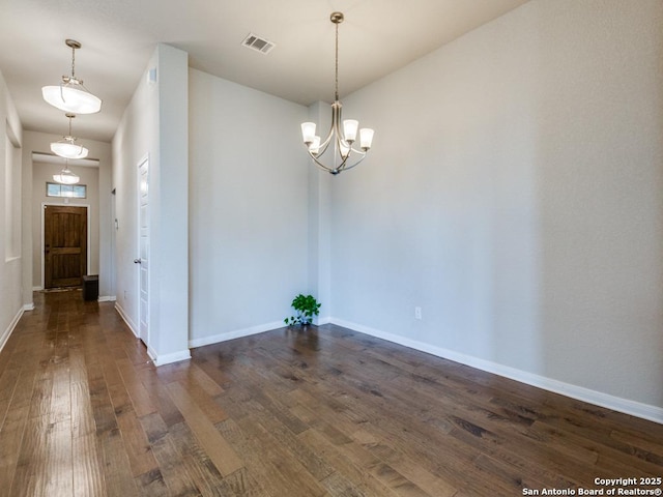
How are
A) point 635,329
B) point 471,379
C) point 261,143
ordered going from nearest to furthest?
point 635,329
point 471,379
point 261,143

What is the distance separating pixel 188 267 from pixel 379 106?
300 centimetres

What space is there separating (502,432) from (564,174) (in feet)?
6.51

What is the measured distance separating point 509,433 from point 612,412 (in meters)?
0.90

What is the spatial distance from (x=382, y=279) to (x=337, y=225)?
110 cm

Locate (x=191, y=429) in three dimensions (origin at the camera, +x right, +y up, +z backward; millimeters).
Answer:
(-935, -1204, -2082)

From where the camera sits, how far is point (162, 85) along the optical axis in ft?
10.2

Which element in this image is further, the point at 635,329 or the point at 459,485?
the point at 635,329

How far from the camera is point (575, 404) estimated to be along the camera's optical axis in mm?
2379

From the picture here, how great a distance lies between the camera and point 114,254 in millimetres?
6395

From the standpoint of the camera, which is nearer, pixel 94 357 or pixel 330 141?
pixel 94 357

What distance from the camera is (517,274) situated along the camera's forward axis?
275 centimetres

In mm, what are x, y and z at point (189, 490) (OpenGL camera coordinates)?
(-716, -1216, -1571)

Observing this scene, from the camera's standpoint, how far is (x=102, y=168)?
641cm

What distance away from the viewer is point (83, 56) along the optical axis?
3.28 m

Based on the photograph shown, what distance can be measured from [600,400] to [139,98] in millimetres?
5557

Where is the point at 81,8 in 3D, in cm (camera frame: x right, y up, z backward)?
(-207, 198, -259)

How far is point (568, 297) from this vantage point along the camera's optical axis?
2.49 meters

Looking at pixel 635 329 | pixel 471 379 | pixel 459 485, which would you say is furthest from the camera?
pixel 471 379

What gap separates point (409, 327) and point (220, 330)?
2.30 metres

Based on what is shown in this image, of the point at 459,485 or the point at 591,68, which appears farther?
the point at 591,68

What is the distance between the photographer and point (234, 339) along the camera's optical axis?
394 centimetres

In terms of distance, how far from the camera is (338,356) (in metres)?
3.37
